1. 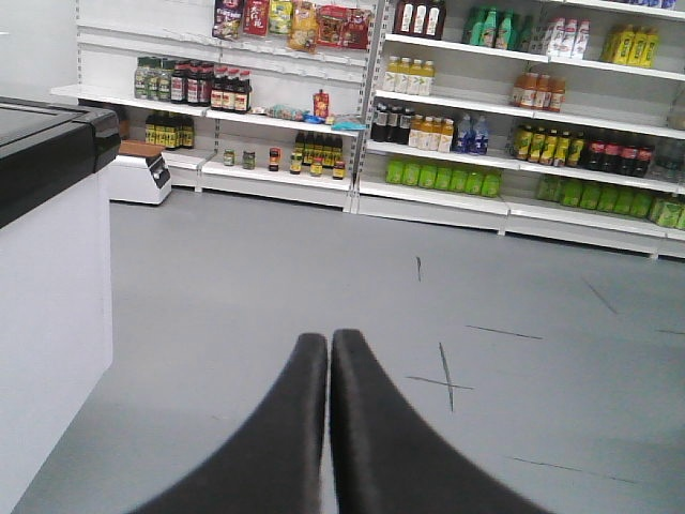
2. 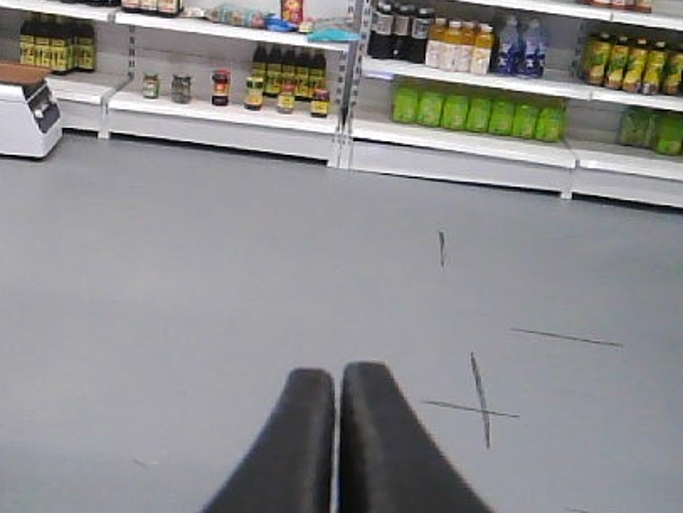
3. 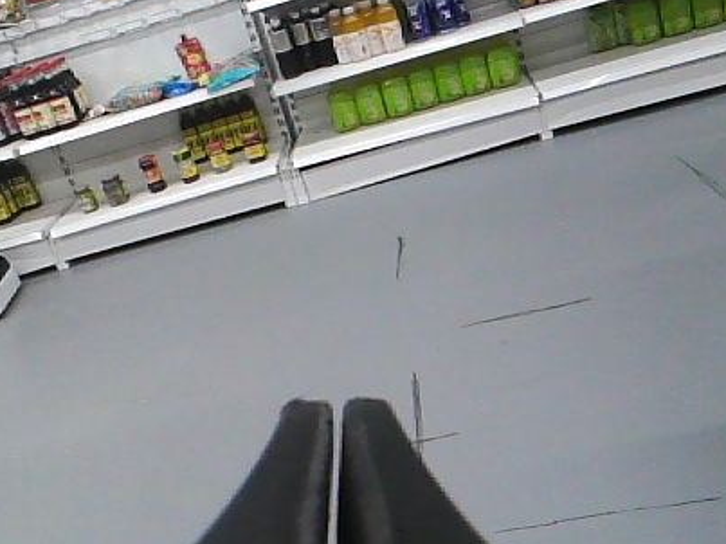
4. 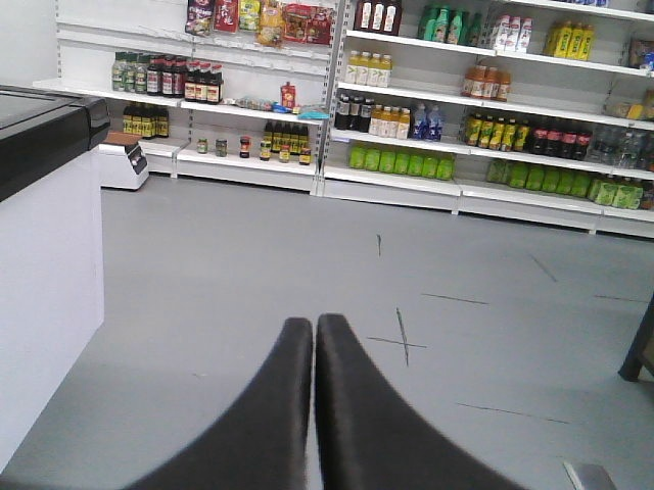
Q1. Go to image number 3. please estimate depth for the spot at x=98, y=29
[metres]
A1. 3.33 metres

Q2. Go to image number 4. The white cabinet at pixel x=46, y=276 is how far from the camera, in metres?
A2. 0.85 metres

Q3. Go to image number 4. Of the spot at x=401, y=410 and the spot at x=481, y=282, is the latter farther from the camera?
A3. Yes

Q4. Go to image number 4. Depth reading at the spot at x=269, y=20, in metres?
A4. 3.19 metres

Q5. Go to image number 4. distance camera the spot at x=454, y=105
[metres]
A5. 3.41 metres

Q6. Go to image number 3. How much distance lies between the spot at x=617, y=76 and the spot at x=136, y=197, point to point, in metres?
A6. 1.80 metres

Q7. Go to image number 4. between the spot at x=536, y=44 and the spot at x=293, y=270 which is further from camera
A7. The spot at x=536, y=44

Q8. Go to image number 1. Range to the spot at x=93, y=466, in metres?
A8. 1.24 metres

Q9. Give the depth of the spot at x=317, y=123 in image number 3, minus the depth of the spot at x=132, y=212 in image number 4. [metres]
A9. 0.88 metres

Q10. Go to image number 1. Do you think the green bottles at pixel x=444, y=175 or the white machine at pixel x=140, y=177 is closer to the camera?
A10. The white machine

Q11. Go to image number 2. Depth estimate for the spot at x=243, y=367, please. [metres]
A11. 1.86 metres

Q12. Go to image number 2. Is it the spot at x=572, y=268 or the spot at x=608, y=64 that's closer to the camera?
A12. The spot at x=572, y=268

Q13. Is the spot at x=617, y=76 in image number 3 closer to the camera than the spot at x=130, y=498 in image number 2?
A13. No

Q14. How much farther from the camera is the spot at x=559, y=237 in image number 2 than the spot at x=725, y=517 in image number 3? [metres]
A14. 1.49 metres

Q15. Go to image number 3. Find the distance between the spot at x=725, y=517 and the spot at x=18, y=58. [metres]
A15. 3.00 metres

